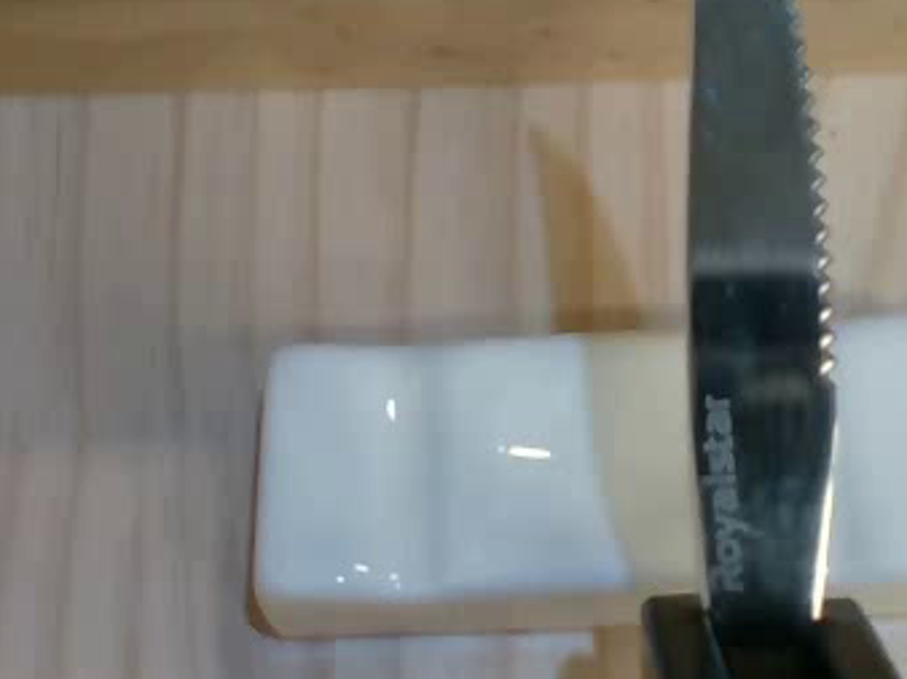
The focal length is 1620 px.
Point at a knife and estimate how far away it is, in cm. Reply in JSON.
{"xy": [763, 304], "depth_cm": 16.8}
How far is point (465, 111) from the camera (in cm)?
28.2
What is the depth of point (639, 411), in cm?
24.2
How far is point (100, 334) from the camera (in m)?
0.273
